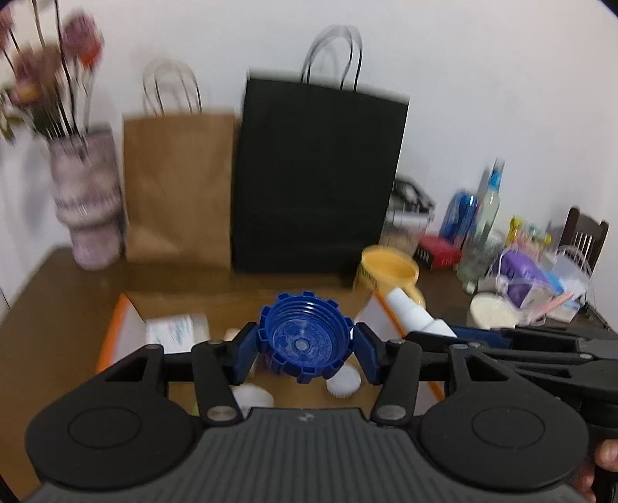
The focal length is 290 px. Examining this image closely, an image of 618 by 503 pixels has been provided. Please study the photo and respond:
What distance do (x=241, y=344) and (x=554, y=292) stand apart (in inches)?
25.91

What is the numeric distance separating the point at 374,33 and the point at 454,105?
0.779 ft

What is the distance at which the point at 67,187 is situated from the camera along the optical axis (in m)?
0.328

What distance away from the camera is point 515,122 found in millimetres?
543

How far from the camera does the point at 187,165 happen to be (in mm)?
424

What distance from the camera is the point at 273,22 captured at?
0.370m

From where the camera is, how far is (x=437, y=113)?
515 millimetres

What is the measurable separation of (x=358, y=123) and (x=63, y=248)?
2.113 feet

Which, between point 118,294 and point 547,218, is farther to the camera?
point 547,218

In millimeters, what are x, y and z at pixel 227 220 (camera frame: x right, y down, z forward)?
(-136, -63, 469)

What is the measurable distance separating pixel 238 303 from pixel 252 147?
0.223 meters

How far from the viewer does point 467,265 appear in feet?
1.907

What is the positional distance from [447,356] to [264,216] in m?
0.392

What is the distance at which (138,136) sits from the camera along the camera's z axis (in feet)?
1.306

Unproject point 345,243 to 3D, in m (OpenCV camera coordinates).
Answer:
(0.065, -0.026, 0.502)

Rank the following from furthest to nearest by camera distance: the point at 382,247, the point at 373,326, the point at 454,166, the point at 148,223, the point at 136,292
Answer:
the point at 454,166
the point at 382,247
the point at 148,223
the point at 136,292
the point at 373,326

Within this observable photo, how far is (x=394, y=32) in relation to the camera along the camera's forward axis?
40.8 cm

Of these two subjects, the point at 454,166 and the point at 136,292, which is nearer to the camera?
the point at 136,292

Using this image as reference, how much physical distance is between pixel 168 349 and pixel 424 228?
486 millimetres

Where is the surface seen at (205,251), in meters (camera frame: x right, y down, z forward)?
(-0.181, -0.012, 0.483)

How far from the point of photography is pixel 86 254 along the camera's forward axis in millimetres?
411

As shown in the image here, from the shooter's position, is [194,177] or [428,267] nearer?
[194,177]

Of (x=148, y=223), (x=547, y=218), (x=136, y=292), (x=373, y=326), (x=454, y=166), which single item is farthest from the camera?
(x=547, y=218)
